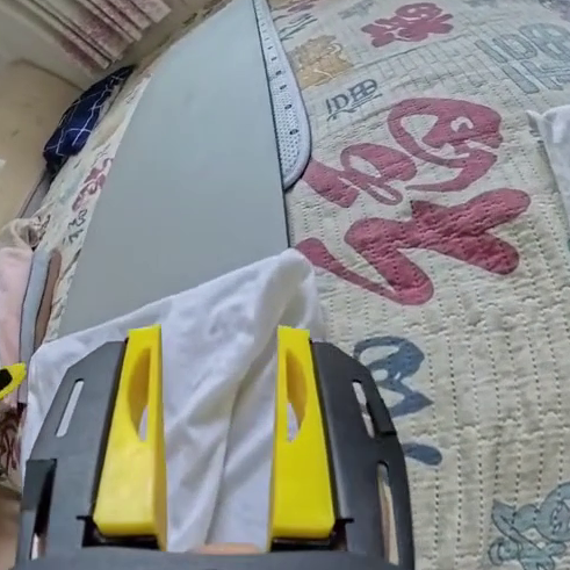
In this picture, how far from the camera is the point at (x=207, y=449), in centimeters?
Roughly 28.8 cm.
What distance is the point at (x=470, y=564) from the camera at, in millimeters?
Roughly 167 mm.
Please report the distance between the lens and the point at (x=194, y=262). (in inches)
Roughly 17.7 in.
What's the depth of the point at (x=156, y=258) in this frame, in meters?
Roughly 0.512 m.
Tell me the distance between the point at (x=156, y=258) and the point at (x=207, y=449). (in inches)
Roughly 13.2 in.
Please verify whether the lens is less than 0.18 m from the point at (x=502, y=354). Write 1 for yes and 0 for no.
0
